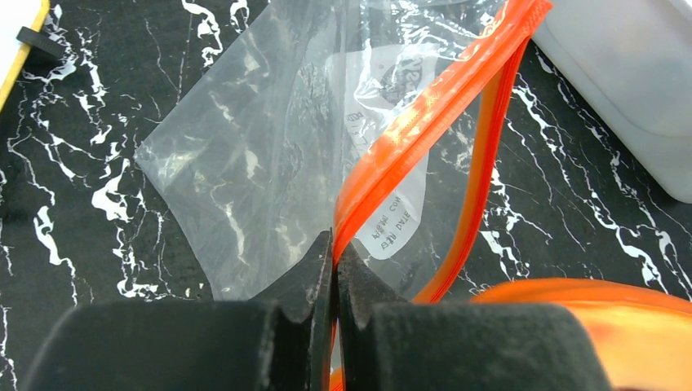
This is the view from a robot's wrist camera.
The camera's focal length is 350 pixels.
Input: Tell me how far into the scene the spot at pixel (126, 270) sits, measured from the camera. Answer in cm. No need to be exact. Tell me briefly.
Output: Roughly 29cm.
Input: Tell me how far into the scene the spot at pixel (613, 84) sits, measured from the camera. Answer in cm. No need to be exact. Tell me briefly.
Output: Roughly 37cm.
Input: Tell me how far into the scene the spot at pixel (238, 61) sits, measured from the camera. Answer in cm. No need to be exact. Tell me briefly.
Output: Roughly 36cm.
